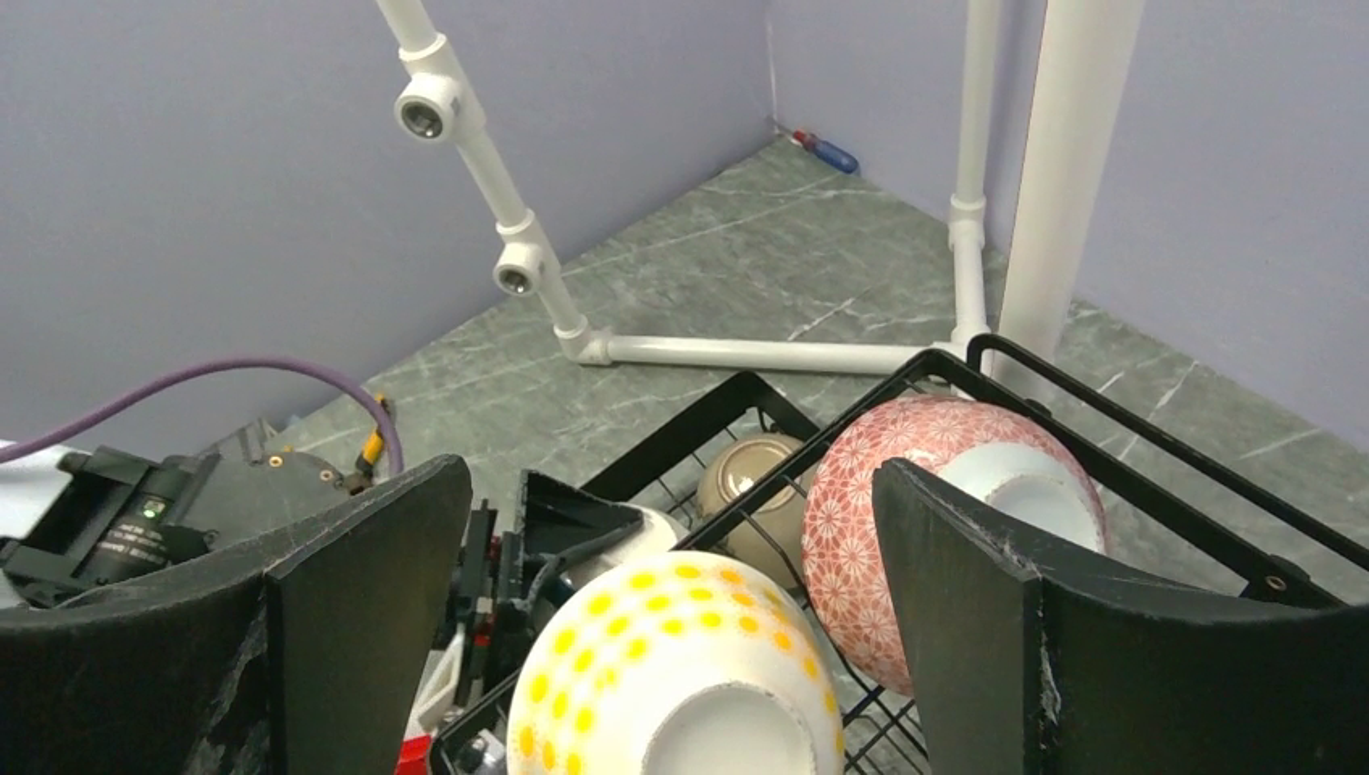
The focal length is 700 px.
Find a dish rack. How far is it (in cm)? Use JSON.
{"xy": [648, 477], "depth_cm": 56.5}
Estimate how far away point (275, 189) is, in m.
0.626
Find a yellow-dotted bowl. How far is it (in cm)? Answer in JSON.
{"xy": [672, 682], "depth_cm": 20.0}
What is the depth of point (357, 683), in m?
0.101
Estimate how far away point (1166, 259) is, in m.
0.552
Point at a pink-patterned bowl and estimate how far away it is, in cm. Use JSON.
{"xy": [962, 436], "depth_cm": 23.9}
